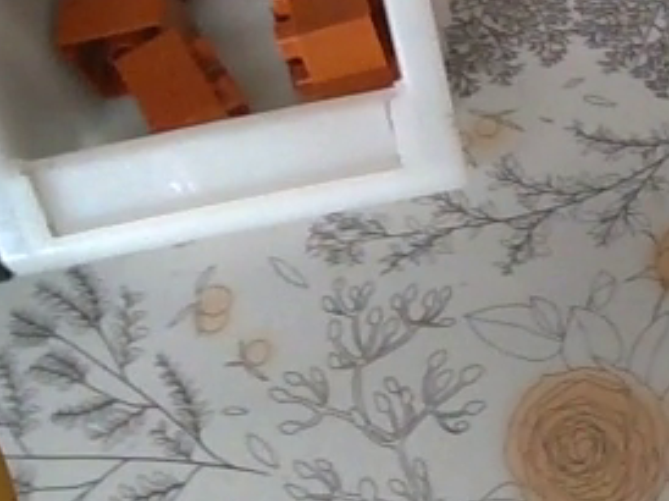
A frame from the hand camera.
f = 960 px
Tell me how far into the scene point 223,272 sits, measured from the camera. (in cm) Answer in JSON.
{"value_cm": 27.8}
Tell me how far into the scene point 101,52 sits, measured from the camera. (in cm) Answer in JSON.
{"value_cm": 28.8}
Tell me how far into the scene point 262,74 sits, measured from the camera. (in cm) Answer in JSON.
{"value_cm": 29.4}
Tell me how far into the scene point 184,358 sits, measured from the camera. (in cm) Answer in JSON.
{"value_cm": 27.1}
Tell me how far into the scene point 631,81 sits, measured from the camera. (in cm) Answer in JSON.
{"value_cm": 26.5}
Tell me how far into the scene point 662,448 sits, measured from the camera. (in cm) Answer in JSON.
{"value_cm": 22.9}
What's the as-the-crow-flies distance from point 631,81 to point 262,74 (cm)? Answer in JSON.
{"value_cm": 11.1}
